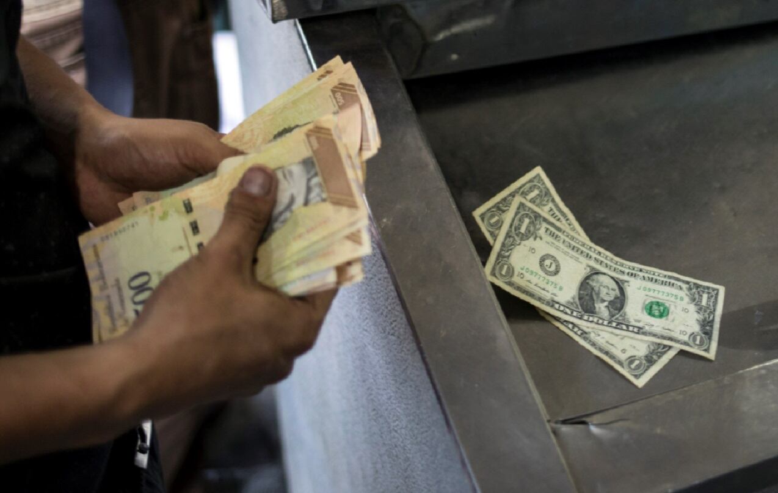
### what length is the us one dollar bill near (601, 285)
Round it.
I'd put the us one dollar bill near (601, 285) at 15 centimeters.

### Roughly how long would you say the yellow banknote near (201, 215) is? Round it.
close to 15 centimeters

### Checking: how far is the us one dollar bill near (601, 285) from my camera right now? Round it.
Somewhere near 53 centimeters.

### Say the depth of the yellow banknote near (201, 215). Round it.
Its depth is about 47 centimeters.

